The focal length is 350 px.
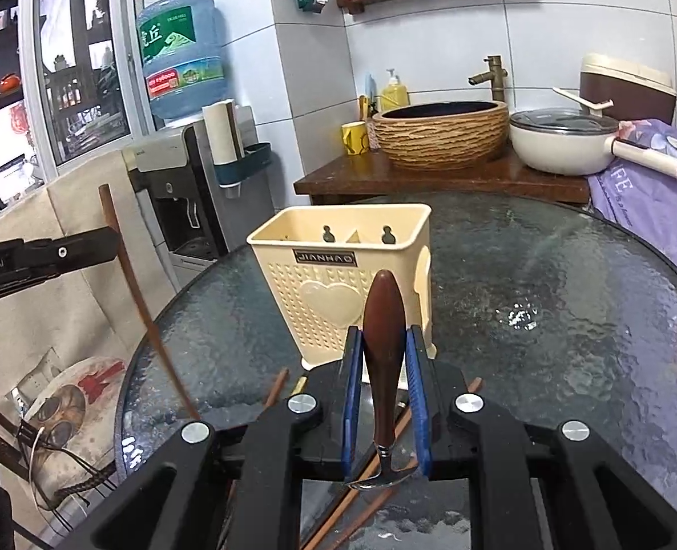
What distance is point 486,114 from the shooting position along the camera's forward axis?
72.4 cm

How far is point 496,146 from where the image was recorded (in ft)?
2.611

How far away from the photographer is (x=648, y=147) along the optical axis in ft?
1.552

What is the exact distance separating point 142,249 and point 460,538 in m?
1.237

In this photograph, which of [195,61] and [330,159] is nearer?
[195,61]

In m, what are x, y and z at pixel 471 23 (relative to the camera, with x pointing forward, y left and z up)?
(0.873, -0.416, 0.822)

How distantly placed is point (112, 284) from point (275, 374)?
3.144 ft

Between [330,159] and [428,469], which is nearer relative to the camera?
[428,469]

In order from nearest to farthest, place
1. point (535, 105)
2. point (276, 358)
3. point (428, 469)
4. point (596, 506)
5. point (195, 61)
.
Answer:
point (596, 506), point (428, 469), point (276, 358), point (195, 61), point (535, 105)

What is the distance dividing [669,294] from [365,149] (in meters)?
1.047

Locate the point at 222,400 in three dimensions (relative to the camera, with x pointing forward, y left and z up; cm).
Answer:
(35.1, 12.8, -13.6)

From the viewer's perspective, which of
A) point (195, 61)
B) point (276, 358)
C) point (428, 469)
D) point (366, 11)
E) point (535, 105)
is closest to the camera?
point (428, 469)

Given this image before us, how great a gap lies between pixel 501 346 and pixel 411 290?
0.149 meters

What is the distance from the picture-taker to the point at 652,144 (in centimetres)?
46.8

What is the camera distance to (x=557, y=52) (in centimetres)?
78.1

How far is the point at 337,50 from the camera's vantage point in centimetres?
107.6

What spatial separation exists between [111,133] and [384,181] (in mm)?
963

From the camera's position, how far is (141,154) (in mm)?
966

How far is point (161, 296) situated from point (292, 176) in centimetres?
66.1

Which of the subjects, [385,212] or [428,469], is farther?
[385,212]

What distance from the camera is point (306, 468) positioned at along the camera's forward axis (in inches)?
2.62

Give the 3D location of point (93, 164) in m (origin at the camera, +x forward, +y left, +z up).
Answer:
(0.901, 0.812, 0.330)

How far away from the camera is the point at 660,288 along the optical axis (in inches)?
12.10
